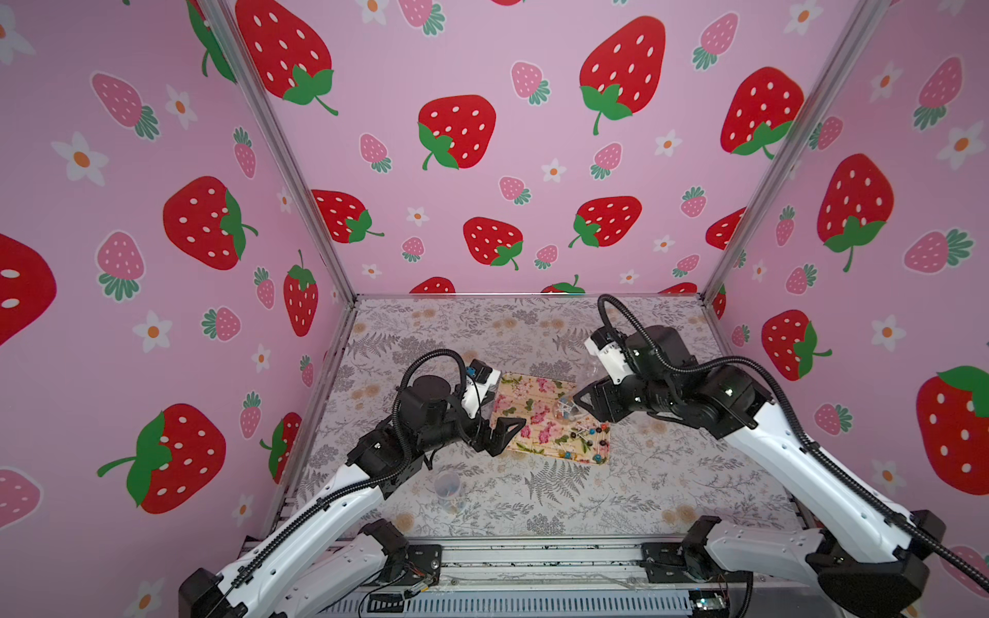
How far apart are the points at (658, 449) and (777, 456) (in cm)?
51.0
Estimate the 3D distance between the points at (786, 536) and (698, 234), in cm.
82.6
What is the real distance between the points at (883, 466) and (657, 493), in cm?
40.2
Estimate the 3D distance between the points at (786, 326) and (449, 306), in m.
0.926
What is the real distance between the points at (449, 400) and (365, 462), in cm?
14.0
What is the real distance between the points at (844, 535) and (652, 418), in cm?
55.6
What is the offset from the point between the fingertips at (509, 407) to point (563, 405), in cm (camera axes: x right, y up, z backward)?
10.8, -0.2, -3.7
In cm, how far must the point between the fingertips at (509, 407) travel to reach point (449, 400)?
18.9
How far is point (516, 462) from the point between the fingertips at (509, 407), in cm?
24.4
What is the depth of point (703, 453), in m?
0.907
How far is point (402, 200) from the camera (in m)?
1.016
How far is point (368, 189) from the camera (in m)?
0.984
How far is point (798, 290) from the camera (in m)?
0.887
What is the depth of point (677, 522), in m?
0.809
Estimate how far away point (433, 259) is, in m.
1.177
